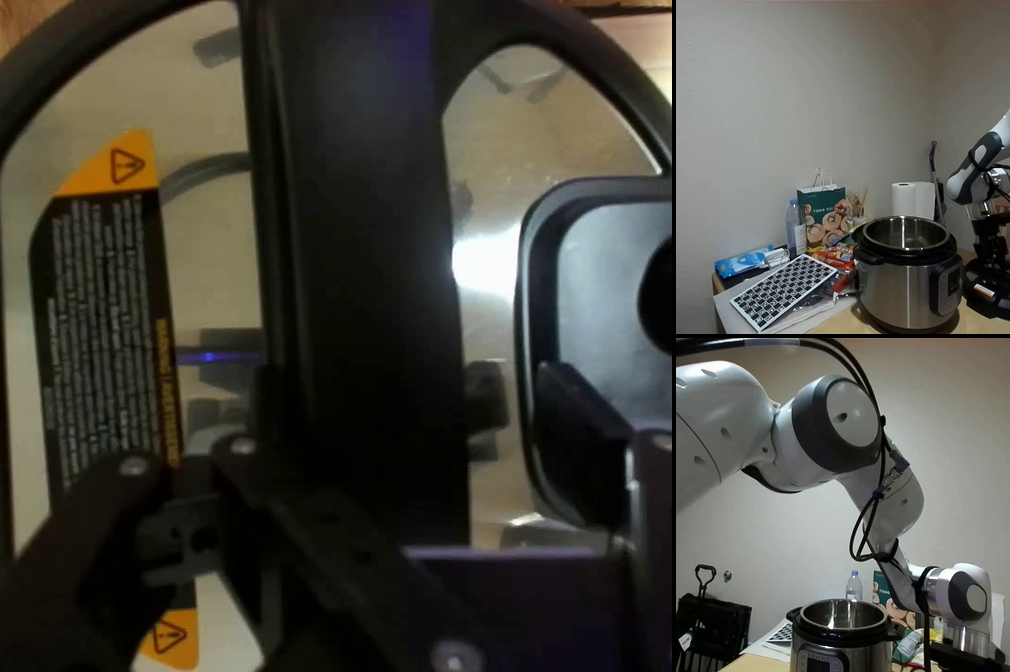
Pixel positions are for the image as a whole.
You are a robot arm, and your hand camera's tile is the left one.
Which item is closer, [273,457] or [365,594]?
[365,594]

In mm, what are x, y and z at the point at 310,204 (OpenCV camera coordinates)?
(-6, -27, 143)

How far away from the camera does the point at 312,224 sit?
14.3 cm

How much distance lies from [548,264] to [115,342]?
126mm

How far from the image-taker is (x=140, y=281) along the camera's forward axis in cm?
20.2

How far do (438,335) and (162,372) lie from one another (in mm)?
94

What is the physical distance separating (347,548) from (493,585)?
0.021 meters

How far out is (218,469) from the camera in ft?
0.385

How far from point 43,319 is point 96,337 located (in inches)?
0.66

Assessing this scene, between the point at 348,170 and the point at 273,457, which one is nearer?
the point at 273,457

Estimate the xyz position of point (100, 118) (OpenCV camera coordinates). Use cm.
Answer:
(-6.9, -6.4, 19.8)

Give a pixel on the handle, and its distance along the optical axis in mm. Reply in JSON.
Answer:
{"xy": [363, 234], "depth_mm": 144}

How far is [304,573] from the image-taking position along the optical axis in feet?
0.295

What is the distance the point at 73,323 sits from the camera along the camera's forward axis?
7.89 inches

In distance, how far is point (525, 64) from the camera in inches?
9.32

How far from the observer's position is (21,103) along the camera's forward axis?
0.631 feet

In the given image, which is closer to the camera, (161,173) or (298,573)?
(298,573)

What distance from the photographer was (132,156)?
0.200 m
